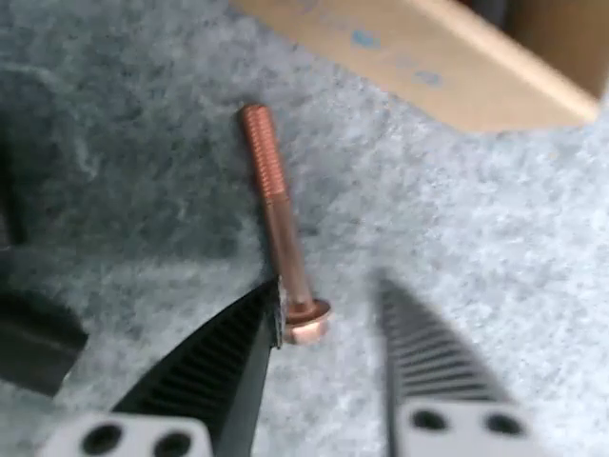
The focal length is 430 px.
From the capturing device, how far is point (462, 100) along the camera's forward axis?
0.131m

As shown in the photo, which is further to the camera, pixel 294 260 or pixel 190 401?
pixel 294 260

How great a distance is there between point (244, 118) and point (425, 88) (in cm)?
5.6

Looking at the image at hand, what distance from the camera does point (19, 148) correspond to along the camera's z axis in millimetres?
110

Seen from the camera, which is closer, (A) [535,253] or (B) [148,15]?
(B) [148,15]

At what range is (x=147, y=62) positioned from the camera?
118mm

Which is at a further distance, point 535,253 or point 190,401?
point 535,253

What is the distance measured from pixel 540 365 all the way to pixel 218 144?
0.170 m

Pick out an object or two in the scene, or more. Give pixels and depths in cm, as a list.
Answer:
- cardboard box (433, 71): 11.9 cm
- copper bolt (278, 214): 13.2 cm

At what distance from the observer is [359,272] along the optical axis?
152mm

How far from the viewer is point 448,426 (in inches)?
2.90

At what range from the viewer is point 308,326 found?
0.134m

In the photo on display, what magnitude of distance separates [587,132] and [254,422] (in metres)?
0.179

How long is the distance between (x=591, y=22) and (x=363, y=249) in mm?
97

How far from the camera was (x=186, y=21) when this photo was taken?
121 mm

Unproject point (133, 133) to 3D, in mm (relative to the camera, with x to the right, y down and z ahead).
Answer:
(-48, -26, 119)

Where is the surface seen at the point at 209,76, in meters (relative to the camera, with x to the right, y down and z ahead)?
(-0.028, -0.044, 0.125)

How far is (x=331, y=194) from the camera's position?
0.144 m
